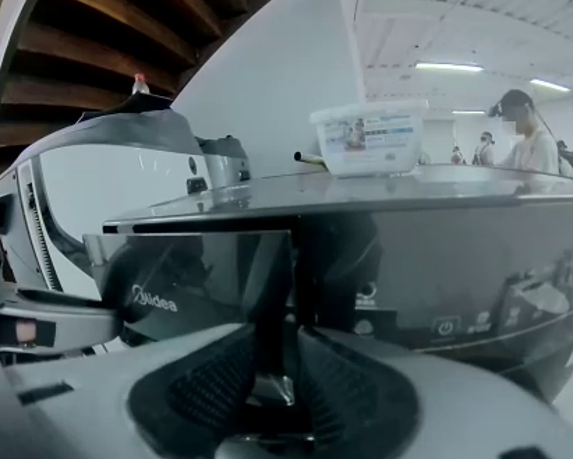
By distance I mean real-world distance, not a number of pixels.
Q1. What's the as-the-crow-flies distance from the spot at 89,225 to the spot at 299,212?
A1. A straight line from the spot at 89,225 to the spot at 299,212 would be 0.452 meters long.

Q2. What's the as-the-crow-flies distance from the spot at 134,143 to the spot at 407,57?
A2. A straight line from the spot at 134,143 to the spot at 407,57 would be 3.918 meters long.

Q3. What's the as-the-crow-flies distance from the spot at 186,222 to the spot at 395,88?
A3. A straight line from the spot at 186,222 to the spot at 395,88 would be 4.568 meters long.

